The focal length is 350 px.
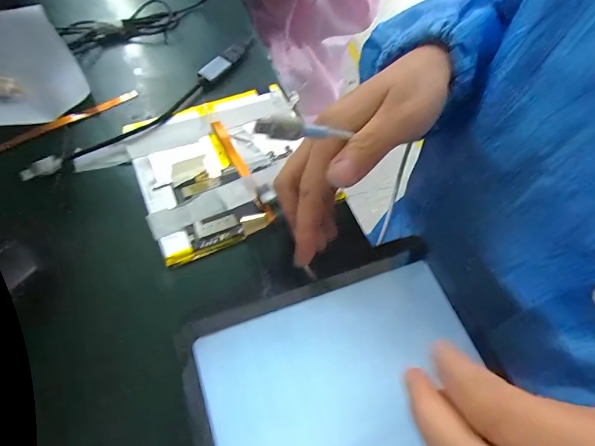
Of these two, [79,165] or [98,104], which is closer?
[79,165]

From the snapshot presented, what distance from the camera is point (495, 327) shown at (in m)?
0.213

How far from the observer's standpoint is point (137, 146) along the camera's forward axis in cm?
25.7

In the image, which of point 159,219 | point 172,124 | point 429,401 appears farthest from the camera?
point 172,124

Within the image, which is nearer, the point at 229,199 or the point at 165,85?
the point at 229,199

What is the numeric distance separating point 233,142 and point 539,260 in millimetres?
212

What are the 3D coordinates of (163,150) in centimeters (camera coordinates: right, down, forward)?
(-9.9, -5.3, 25.7)

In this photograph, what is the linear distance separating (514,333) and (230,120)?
242 mm

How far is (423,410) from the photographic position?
0.374 feet

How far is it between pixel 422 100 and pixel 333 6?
39.3cm

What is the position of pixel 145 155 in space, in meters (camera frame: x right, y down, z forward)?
(-0.111, -0.049, 0.253)

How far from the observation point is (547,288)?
0.613 ft

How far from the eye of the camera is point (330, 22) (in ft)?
1.694

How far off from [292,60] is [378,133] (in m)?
0.535

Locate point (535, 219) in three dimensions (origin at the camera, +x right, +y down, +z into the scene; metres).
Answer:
(0.131, -0.002, 0.192)

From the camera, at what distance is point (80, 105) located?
27.3cm

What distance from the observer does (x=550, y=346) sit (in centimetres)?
18.3

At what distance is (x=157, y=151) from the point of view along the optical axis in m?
0.255

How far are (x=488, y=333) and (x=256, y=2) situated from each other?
569 mm

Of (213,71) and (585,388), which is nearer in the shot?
(585,388)

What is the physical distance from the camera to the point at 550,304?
0.185 meters

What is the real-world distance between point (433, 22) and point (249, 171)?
14.9 cm

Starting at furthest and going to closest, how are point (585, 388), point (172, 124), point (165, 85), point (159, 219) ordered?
point (165, 85) → point (172, 124) → point (159, 219) → point (585, 388)
